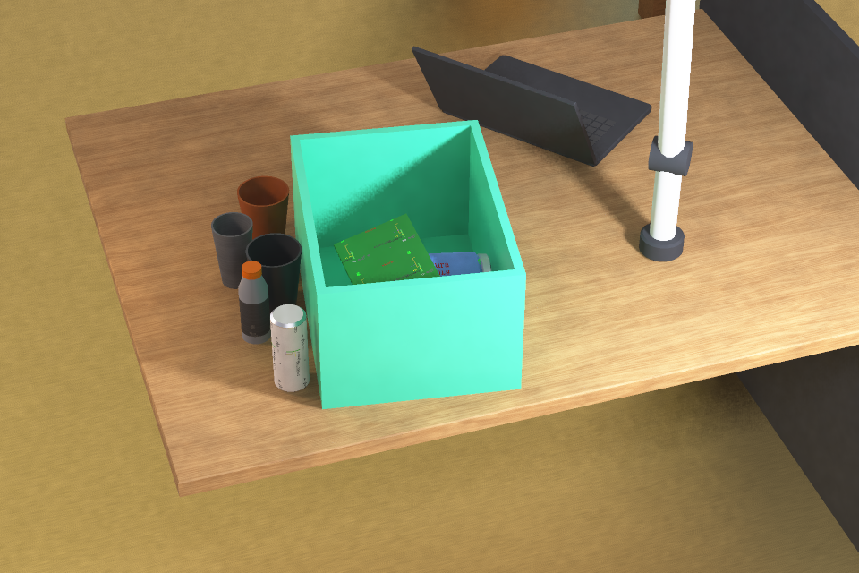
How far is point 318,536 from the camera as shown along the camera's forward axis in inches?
136.27

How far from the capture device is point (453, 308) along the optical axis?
2640 mm

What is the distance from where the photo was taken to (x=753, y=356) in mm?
2825

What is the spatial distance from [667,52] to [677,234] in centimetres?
38.4

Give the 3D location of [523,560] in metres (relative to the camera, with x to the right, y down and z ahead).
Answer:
(0.174, 0.510, 3.415)

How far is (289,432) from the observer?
268.4 cm

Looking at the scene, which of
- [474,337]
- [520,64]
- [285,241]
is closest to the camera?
[474,337]

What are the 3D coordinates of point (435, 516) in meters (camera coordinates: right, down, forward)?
(0.011, 0.438, 3.503)

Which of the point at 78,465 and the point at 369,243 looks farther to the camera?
the point at 78,465

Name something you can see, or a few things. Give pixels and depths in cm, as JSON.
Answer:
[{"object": "laptop", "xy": [533, 106], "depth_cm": 311.3}, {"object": "bottle", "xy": [254, 304], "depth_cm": 278.9}]

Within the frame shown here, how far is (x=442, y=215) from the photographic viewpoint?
3020 mm

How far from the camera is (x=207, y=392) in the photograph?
275.2 centimetres

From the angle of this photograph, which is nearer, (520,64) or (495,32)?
(520,64)

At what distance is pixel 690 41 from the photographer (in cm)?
271.0

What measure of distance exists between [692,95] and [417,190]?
67.7 cm

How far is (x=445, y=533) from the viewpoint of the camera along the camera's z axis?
3469 millimetres

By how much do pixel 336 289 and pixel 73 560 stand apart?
1.10 m

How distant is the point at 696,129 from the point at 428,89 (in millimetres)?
500
